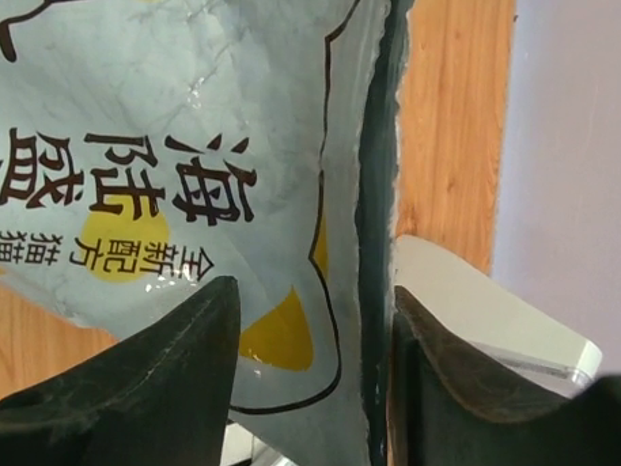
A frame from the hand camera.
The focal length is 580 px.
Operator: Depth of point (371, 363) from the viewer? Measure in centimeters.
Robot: 12.7
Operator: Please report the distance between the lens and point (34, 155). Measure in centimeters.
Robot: 16.4
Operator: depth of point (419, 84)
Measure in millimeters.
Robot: 543
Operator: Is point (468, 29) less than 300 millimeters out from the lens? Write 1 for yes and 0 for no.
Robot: 0
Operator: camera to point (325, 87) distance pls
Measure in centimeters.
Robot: 13.3
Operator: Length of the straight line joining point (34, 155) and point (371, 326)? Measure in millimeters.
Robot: 107
